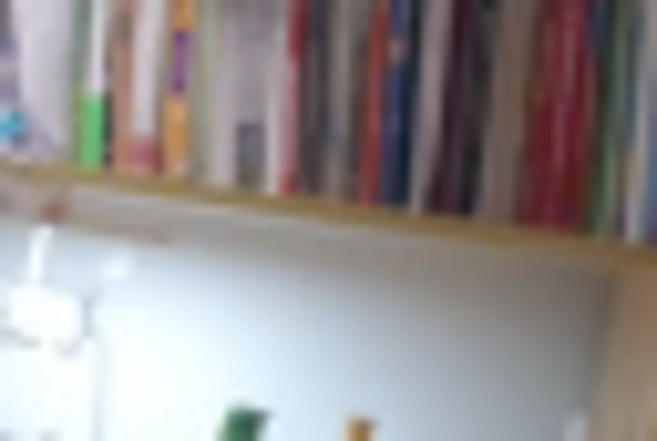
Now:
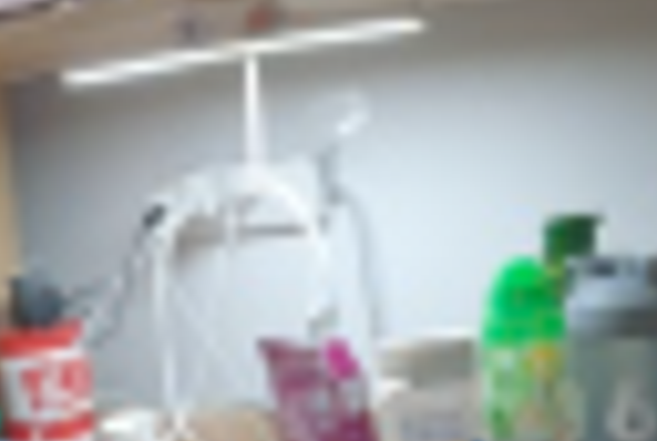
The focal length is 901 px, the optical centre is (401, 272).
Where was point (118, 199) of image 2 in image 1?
out of view
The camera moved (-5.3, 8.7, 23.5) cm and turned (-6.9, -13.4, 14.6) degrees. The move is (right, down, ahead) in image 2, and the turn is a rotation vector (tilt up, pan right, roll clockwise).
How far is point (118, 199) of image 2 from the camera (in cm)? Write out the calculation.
Match in image 1: out of view, so can't triangulate
Estimated depth ≈ 104.1 cm
